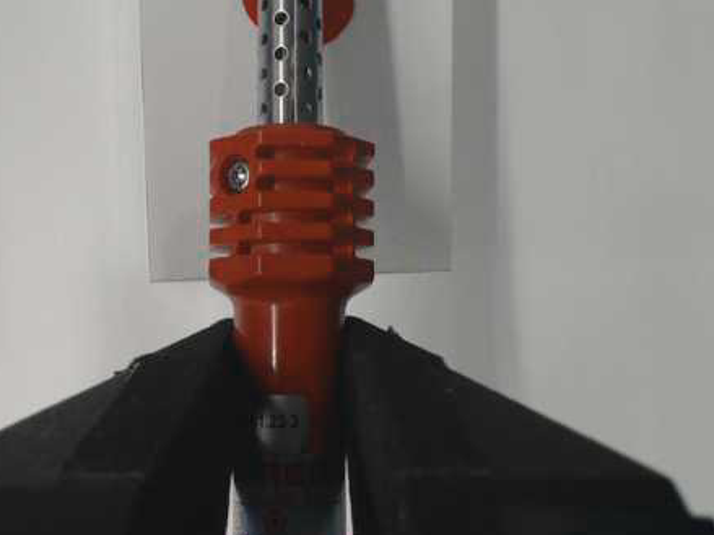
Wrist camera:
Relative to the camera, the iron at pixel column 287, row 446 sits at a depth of 14.5 cm.
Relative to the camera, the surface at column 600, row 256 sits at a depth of 21.6 cm.
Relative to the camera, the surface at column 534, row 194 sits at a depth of 21.2 cm.
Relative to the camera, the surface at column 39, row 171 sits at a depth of 19.4 cm.
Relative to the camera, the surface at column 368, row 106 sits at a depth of 18.9 cm.
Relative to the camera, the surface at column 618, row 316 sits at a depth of 21.8 cm.
